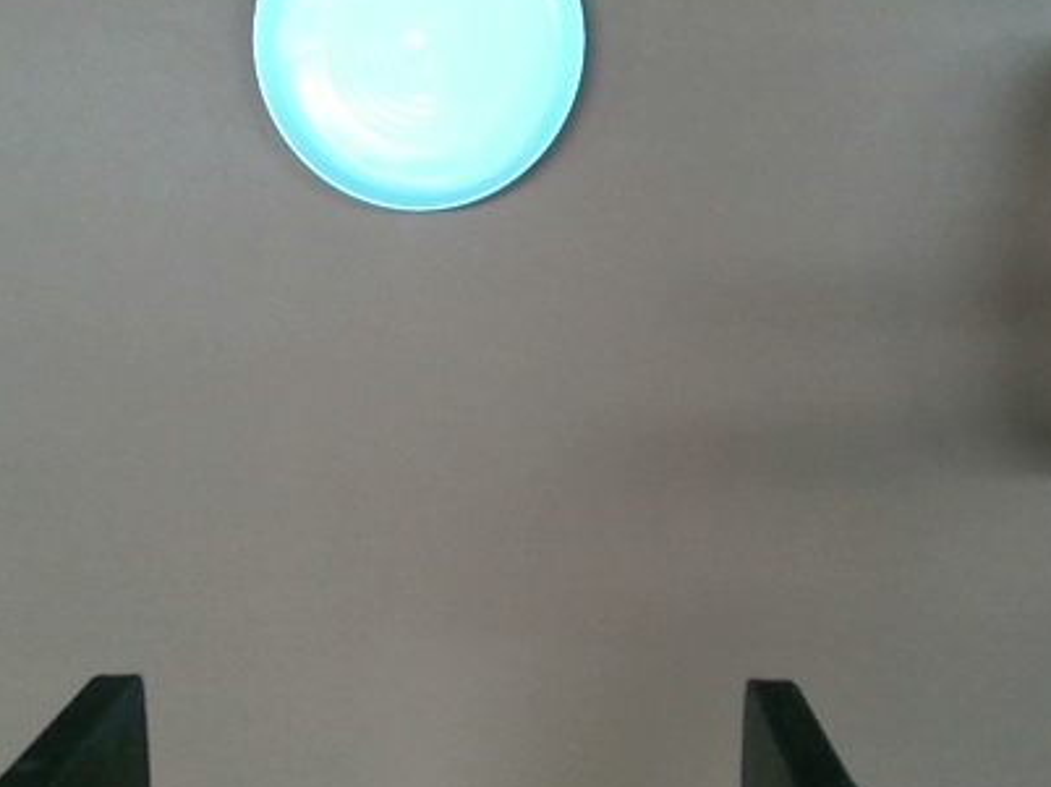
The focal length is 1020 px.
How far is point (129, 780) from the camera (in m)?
0.15
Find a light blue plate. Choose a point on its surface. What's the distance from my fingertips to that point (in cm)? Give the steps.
Where the fingertips would meet: pixel (444, 737), depth ≈ 16.4 cm
Light blue plate: pixel (422, 22), depth ≈ 57.4 cm
Ahead = object depth - fingertip depth = 57.4 - 16.4 = 41.0 cm
Right of the fingertips ≈ -3.8 cm
Down from the fingertips ≈ -25.0 cm
Total distance = sqrt(ahead^2 + right^2 + down^2) = sqrt(41.0^2 + (-3.8)^2 + (-25.0)^2) = 48.2 cm
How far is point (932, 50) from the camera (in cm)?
57.1
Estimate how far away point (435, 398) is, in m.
0.61
